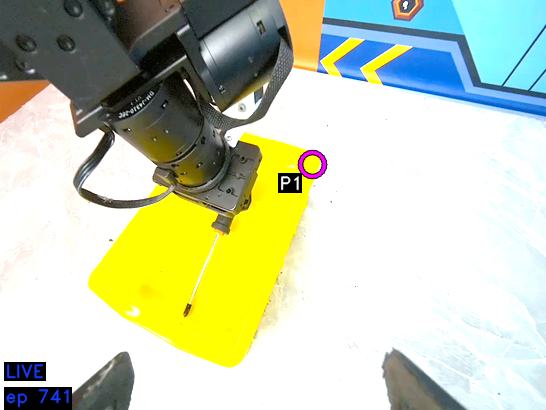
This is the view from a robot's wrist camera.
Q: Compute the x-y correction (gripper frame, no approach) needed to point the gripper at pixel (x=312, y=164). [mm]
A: 69 millimetres to the right, 3 millimetres up
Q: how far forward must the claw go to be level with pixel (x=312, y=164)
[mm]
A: 240 millimetres
